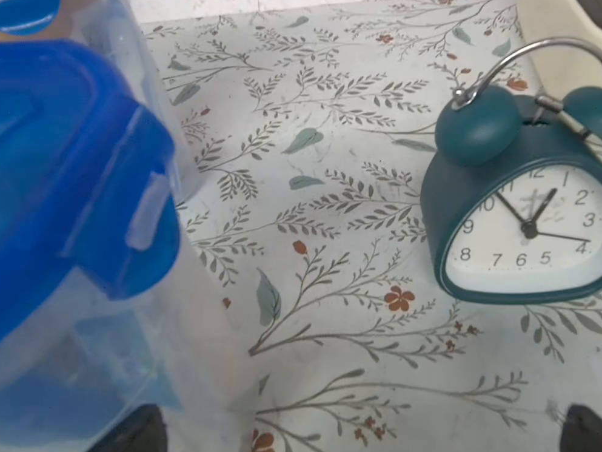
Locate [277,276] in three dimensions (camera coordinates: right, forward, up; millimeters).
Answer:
(-11, 232, -25)

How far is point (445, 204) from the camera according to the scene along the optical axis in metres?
0.168

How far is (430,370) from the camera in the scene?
18.6 centimetres

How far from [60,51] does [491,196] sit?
0.145 meters

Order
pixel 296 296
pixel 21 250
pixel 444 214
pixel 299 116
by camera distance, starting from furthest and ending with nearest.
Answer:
pixel 299 116 → pixel 296 296 → pixel 444 214 → pixel 21 250

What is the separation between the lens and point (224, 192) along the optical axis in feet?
0.913

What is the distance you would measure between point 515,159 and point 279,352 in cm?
13.6

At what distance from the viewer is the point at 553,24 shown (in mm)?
267

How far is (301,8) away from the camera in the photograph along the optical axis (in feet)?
1.375

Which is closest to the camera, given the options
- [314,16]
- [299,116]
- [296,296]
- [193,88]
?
[296,296]

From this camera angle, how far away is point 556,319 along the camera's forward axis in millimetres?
186

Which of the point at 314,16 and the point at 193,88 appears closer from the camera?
the point at 193,88

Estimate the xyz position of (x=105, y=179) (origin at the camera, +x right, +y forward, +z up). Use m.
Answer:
(-0.034, 0.078, 0.008)

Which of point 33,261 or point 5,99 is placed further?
point 5,99

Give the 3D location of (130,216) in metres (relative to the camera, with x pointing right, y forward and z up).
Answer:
(-0.030, 0.081, 0.002)

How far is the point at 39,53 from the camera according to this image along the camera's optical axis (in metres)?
0.104

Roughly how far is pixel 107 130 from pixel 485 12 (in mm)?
406

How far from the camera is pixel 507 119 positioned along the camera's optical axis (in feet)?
0.471

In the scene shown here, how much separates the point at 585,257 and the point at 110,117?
0.188 meters

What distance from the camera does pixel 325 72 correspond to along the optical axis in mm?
347

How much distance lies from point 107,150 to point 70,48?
0.039 meters

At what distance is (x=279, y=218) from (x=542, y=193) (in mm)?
153

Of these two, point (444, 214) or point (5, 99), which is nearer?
point (5, 99)
